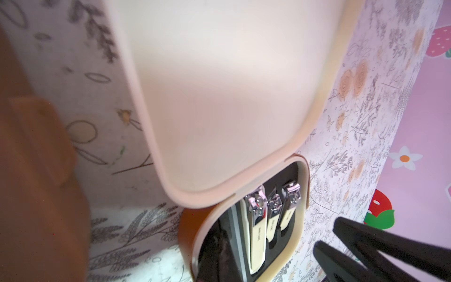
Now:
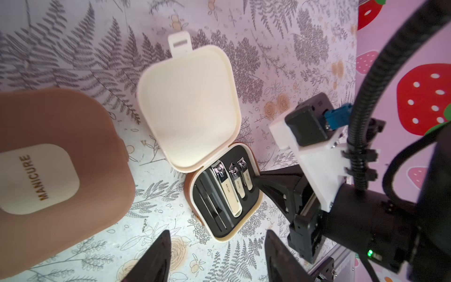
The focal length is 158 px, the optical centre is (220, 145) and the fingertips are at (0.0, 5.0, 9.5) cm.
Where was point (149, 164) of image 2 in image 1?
[139, 171]
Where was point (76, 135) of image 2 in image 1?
out of view
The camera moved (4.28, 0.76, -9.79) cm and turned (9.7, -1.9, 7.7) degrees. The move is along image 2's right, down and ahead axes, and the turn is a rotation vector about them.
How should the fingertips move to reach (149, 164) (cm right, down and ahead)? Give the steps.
Match in image 1: (139, 171)
Lens distortion: small
Corrected for the turn = (139, 171) rotated by (-9.7, 1.9, -7.7) degrees = (148, 210)
Disparity in y = 210 − 164 = 46 px
Pixels from centre = 210 − 145 = 65 px
Depth = (focal length × move down − pixels from centre × move ahead) ÷ disparity = (158 × 0.76 − 65 × (-9.79)) ÷ 46 = (120.08 − (-636.35)) ÷ 46 = 756.43 ÷ 46 = 16.4 cm
Right of the camera ≈ -7.3 cm
Down from the camera ≈ 1.8 cm
From the fingertips = (right, down, depth) − fingertips = (-7.3, 1.8, 16.4) − (0.0, 5.0, 9.5) = (-7.3, -3.2, 6.9) cm
Between the fingers? no
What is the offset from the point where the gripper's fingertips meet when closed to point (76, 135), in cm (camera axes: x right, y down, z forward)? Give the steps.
Match in image 1: out of view, so can't triangulate
Depth ≈ 11.3 cm
Right of the camera = (x − centre x) × depth ÷ focal length = (76 − 220) × 11.3 ÷ 158 = -10.3 cm
Down from the camera = (y − centre y) × depth ÷ focal length = (135 − 145) × 11.3 ÷ 158 = -0.7 cm
From the fingertips = (right, down, depth) − fingertips = (-10.3, -0.7, 11.3) − (0.0, 5.0, 9.5) = (-10.3, -5.7, 1.8) cm
Between the fingers? no
